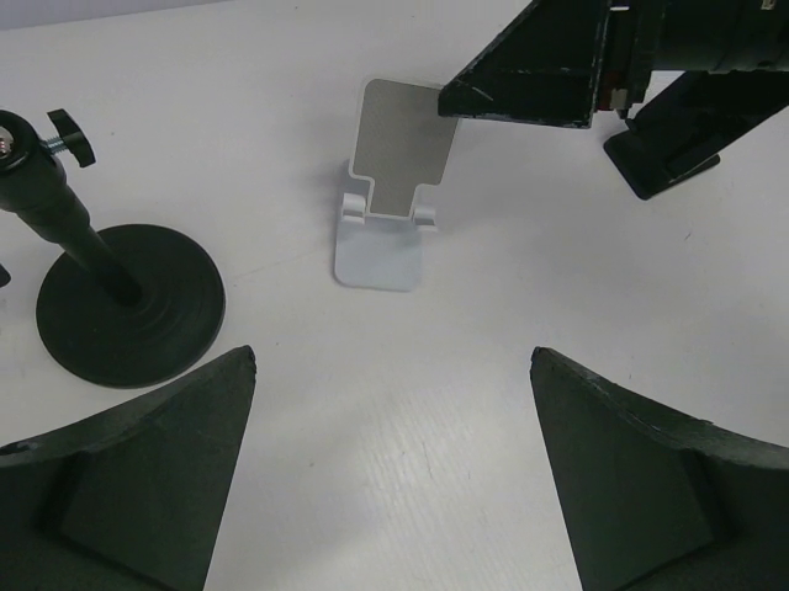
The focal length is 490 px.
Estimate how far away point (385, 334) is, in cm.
35.1
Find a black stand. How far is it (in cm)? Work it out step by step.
Pixel: (674, 138)
Opposite edges: (672, 85), (723, 147)
Apparent span = √((723 − 672)² + (147 − 85)²) = 80 px
Physical span ≈ 6.7 cm
Distance = focal length × physical span / apparent span = 490 × 6.7 / 80 = 41.0 cm
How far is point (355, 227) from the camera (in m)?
0.371
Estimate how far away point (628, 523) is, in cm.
8.7
